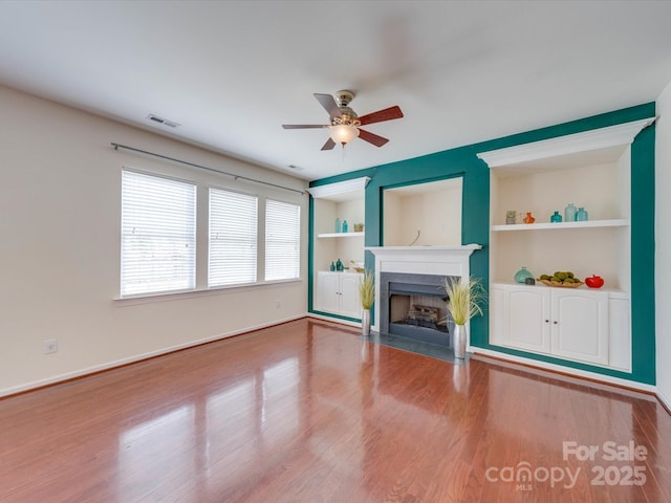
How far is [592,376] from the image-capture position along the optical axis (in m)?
3.03

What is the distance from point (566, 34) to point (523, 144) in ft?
5.47

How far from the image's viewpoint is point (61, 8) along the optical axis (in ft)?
5.66

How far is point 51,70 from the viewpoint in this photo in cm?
233

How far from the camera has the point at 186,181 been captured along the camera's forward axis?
3.88 meters

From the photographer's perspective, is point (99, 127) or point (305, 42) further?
point (99, 127)

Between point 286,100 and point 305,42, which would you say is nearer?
point 305,42

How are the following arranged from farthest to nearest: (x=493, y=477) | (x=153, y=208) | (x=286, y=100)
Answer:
(x=153, y=208) > (x=286, y=100) > (x=493, y=477)

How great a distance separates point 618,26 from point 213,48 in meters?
2.71

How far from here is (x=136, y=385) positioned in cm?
285

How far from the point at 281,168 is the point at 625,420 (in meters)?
5.09

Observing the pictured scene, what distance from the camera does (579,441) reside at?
2043 millimetres

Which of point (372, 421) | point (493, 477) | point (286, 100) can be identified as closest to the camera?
point (493, 477)

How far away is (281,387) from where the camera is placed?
281 cm

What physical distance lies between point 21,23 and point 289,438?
3.29 m

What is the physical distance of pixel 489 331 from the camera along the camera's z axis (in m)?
3.67

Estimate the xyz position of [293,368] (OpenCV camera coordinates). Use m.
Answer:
(-0.49, 1.34, 3.26)

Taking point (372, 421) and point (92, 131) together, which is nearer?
point (372, 421)

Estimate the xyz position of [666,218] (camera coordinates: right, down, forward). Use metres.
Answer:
(2.90, -0.29, 2.49)

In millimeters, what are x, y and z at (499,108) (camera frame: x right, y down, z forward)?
(1656, -1445, 2871)

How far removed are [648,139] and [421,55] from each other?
8.23 feet

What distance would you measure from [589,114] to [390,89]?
2210 mm

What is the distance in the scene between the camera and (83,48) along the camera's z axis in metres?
2.07
